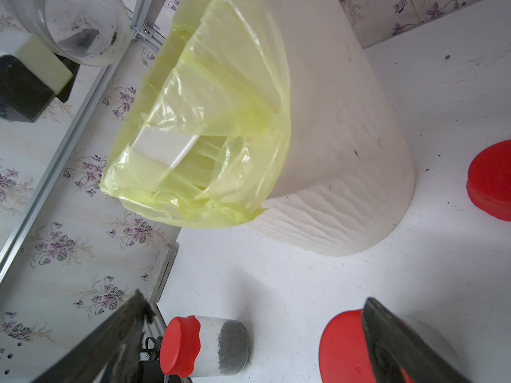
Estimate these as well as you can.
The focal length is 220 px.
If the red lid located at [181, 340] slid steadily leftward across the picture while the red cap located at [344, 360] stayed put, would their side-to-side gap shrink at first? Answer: No
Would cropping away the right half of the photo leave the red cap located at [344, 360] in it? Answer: No
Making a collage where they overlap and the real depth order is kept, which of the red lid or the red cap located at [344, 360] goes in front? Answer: The red cap
